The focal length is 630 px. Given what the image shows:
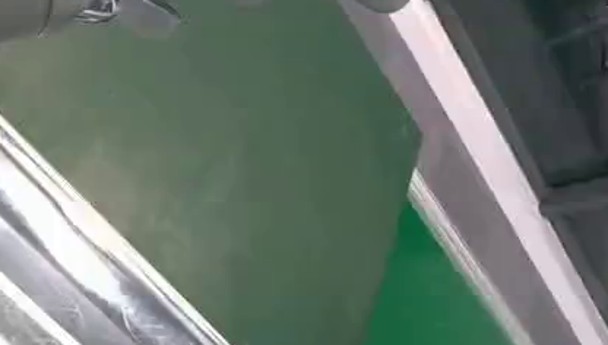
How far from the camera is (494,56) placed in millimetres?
2800

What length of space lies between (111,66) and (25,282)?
21.5 cm

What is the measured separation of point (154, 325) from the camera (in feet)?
0.990

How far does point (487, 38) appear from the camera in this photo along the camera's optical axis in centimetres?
276.0

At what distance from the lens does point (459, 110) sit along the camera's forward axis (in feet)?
9.111

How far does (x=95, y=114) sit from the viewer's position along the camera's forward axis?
41.5 cm

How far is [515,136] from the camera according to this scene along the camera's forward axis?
2.971m

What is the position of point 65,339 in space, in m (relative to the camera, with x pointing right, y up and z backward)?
(-0.107, -0.075, -0.272)

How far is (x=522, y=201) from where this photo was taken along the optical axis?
2.997 m

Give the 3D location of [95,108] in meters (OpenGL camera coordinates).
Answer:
(-0.143, 0.043, -0.416)

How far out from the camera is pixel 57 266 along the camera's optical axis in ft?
0.893

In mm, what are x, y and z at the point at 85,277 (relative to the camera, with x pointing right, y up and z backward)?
(-101, -48, -281)

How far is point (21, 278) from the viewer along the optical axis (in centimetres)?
26.1
